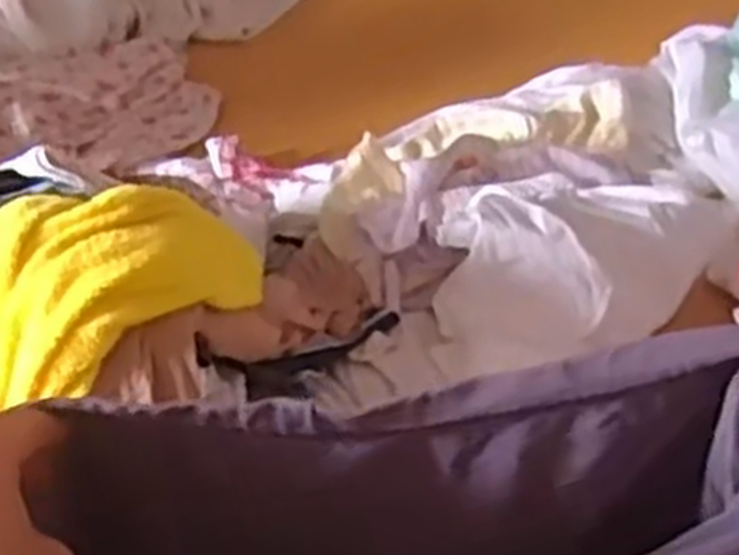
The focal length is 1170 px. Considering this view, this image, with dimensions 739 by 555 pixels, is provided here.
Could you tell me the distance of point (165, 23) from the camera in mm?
1482

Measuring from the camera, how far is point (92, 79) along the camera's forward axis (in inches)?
54.44

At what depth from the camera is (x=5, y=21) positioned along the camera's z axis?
1.36m

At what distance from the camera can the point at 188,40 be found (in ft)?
5.00

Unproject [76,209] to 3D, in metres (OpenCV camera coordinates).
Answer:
(-0.208, -0.048, 0.812)

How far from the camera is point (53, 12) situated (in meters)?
1.38

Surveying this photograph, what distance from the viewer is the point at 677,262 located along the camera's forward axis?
1.00m

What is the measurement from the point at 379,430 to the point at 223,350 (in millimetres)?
450

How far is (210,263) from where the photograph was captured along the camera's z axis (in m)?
0.84

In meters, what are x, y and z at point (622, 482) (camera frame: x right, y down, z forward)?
(0.093, 0.077, 0.441)

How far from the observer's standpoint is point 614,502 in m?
0.45

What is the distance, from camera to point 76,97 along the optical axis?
54.41 inches

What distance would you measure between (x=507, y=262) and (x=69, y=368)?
361 millimetres

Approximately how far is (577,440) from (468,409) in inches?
1.77

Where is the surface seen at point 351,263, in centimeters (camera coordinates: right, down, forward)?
(-1.8, -1.0, 103.8)
